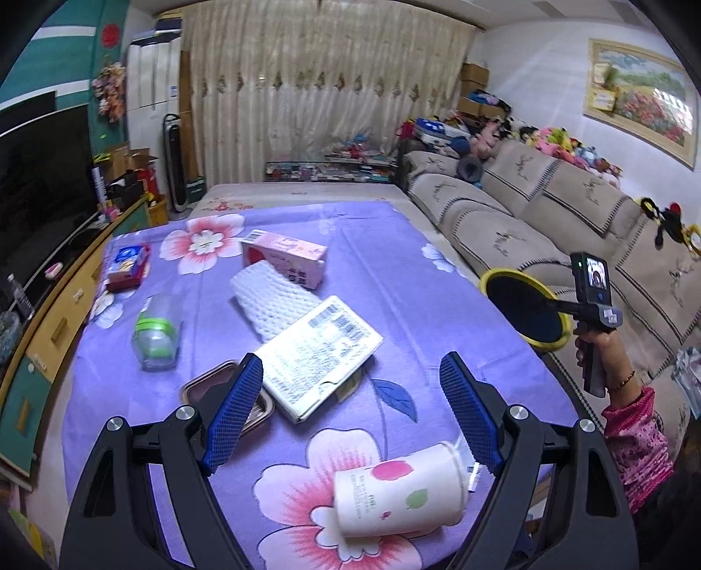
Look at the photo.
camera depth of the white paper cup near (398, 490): 13 centimetres
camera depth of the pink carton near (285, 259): 34 centimetres
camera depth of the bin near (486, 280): 50 centimetres
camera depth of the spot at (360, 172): 243 centimetres
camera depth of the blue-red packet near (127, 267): 31 centimetres
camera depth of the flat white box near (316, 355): 24 centimetres
